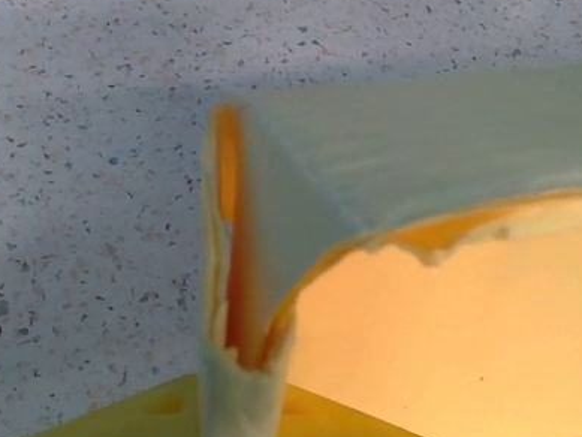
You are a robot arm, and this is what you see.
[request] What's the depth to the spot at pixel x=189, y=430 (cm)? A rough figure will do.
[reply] approx. 7 centimeters
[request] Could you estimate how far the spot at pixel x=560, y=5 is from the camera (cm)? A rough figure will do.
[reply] approx. 32 centimeters
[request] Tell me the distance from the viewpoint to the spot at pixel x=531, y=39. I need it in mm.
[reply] approx. 303 millimeters
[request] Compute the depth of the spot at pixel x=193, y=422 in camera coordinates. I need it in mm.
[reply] approx. 73 millimeters
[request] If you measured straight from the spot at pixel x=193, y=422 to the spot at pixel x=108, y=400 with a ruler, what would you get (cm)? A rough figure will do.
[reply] approx. 10 centimeters
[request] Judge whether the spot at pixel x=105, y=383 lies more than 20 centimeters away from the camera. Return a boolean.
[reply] false
